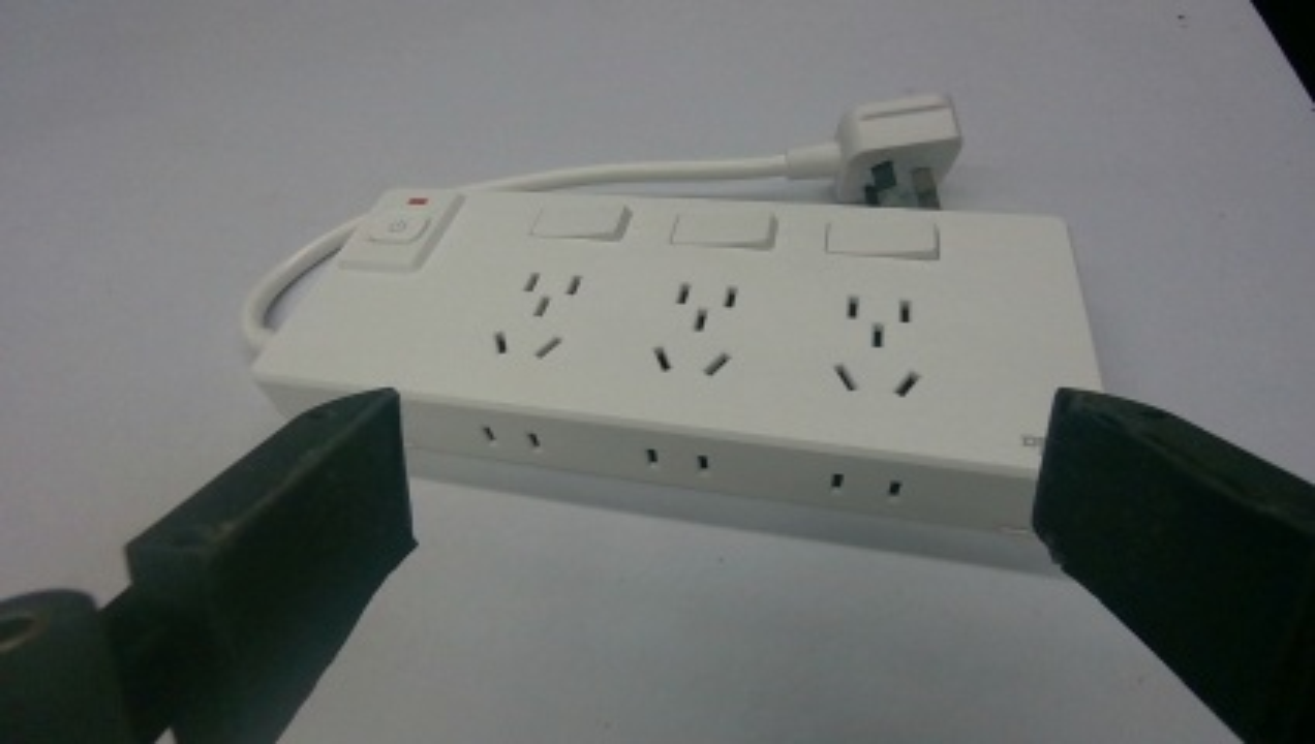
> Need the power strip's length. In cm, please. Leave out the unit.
21
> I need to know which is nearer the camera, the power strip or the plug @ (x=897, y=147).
power strip
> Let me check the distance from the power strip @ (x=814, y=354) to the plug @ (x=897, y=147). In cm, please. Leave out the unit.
8
